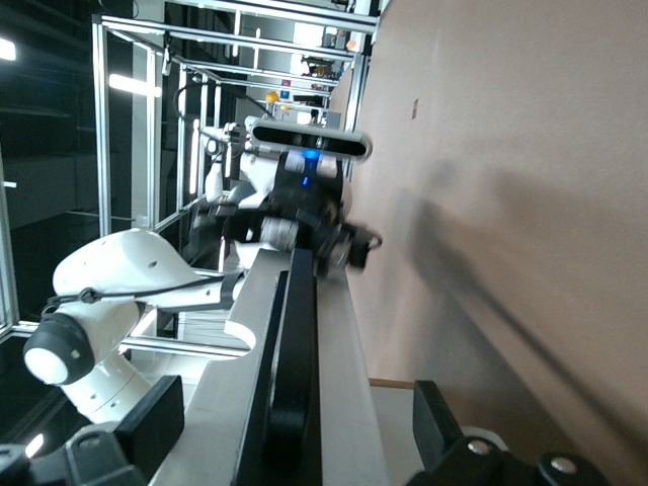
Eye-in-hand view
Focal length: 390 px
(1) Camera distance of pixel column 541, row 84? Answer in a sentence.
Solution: I'd say 26.6 cm.
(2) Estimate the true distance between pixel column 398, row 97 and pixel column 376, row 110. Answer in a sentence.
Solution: It's about 23.7 cm.
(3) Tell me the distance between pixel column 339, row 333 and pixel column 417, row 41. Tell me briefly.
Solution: Estimated: 56.8 cm.
